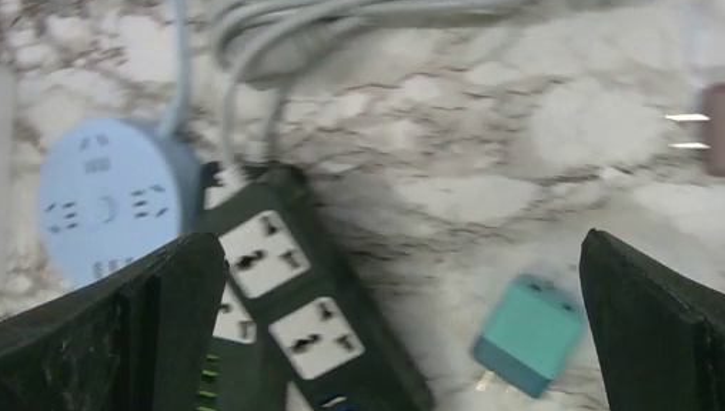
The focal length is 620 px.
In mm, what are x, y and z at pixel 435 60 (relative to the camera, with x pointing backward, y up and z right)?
(-322, 77, 39)

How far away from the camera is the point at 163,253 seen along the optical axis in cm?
13.0

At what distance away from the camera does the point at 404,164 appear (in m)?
0.34

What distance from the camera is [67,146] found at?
15.23 inches

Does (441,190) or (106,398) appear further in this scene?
(441,190)

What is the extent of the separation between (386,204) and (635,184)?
0.13 m

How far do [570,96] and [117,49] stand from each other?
0.28m

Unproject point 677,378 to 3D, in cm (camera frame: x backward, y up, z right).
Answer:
(-9.0, -2.6, 4.7)

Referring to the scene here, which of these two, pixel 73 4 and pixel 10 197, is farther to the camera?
pixel 10 197

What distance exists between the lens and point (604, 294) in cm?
12.6

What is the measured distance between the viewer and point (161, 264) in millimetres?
123

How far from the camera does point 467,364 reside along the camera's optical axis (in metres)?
0.33

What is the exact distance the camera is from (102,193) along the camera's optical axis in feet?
1.25

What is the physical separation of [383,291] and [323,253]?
0.06 metres

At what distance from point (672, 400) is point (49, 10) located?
17.49 inches

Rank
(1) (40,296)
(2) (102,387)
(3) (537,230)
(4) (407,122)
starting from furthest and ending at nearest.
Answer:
1. (1) (40,296)
2. (4) (407,122)
3. (3) (537,230)
4. (2) (102,387)

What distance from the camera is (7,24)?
0.43 m

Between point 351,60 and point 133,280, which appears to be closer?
point 133,280

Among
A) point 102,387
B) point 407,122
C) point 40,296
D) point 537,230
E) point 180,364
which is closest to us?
point 102,387

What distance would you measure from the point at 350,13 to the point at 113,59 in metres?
0.18

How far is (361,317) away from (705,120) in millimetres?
188

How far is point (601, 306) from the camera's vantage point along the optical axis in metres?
0.13

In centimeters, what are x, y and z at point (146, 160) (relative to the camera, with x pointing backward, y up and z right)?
(-36.4, 2.6, -12.2)
